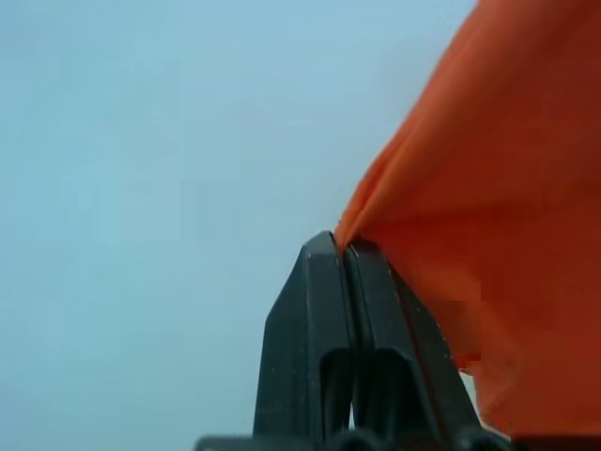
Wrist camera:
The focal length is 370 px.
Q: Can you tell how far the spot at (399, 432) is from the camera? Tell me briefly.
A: In this image, the depth of the spot at (399, 432) is roughly 0.062 metres.
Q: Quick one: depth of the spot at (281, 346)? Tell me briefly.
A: The distance between the lens and the spot at (281, 346) is 0.065 metres.
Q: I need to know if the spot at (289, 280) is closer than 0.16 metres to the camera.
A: Yes
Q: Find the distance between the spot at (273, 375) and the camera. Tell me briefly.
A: From the viewpoint of this photo, the spot at (273, 375) is 0.061 metres away.
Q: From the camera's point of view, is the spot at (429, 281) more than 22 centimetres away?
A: No
